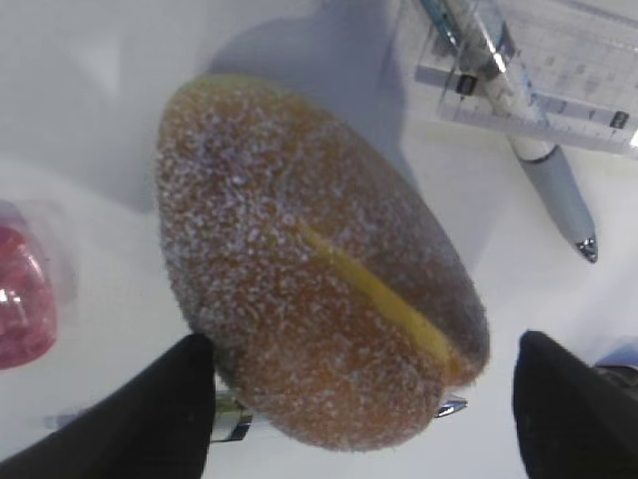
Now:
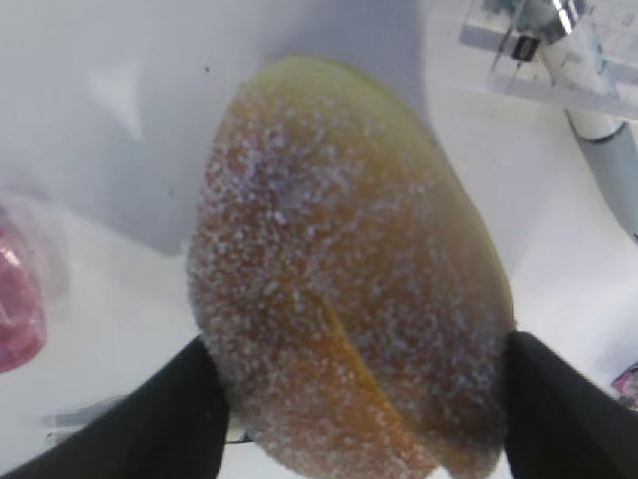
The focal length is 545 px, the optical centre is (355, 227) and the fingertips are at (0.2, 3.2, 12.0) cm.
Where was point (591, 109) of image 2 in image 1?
[526, 134]
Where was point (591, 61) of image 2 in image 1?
[523, 95]
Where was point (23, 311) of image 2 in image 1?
[39, 311]
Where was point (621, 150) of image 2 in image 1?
[556, 169]
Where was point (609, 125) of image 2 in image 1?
[544, 147]
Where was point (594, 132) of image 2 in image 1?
[531, 154]
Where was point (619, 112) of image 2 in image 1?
[550, 136]
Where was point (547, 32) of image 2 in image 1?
[485, 71]
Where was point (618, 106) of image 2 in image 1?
[548, 131]
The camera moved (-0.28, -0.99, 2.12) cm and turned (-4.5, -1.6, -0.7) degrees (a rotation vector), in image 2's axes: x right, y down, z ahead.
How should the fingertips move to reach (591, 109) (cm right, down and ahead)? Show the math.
In image 1: (526, 134)
Lens distortion: small
With the camera's turn undone = (526, 134) rotated by (4.5, 1.6, 0.7) degrees = (547, 90)
Disparity in x = 547 - 591 = -44 px
Pixels from centre = 547 - 355 = 192 px
Depth = (focal length * move right - pixels from centre * move ahead) / disparity = (545 * (-0.28) - 192 * 2.12) / (-44) = (-152.6 - 407.04) / (-44) = -559.64 / (-44) = 12.7 cm
Right of the camera = (x - centre x) * depth / focal length = (591 - 355) * 12.7 / 545 = 5.5 cm
Down from the camera = (y - centre y) * depth / focal length = (109 - 227) * 12.7 / 545 = -2.7 cm
From the fingertips = (right, down, depth) - fingertips = (5.5, -2.7, 12.7) - (0.2, 3.2, 12.0) = (5.3, -5.9, 0.7) cm
Between the fingers? no
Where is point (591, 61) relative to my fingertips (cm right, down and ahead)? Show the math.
In image 1: (523, 95)
Lens distortion: small
With the camera's turn undone = (523, 95) rotated by (4.5, 1.6, 0.7) degrees = (546, 49)
Disparity in x = 546 - 591 = -45 px
Pixels from centre = 546 - 355 = 191 px
Depth = (focal length * move right - pixels from centre * move ahead) / disparity = (545 * (-0.28) - 191 * 2.12) / (-45) = (-152.6 - 404.92) / (-45) = -557.52 / (-45) = 12.4 cm
Right of the camera = (x - centre x) * depth / focal length = (591 - 355) * 12.4 / 545 = 5.4 cm
Down from the camera = (y - centre y) * depth / focal length = (61 - 227) * 12.4 / 545 = -3.8 cm
From the fingertips = (right, down, depth) - fingertips = (5.4, -3.8, 12.4) - (0.2, 3.2, 12.0) = (5.2, -7.0, 0.4) cm
Between the fingers? no
